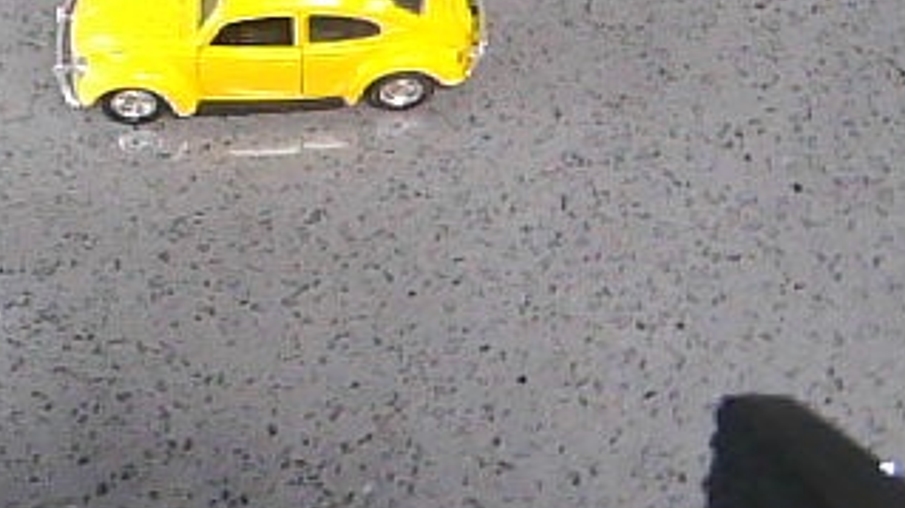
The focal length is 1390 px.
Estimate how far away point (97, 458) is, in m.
0.31
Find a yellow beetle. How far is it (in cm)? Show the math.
Pixel: (282, 4)
Edges: (61, 25), (477, 3)
Apparent size = sqrt((477 - 61)**2 + (25 - 3)**2) = 417 px
Real size ~ 10.9 cm
Depth = focal length * real size / apparent size = 1390 * 10.9 / 417 = 36.3 cm
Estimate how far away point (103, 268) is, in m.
0.34
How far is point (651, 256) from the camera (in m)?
0.34
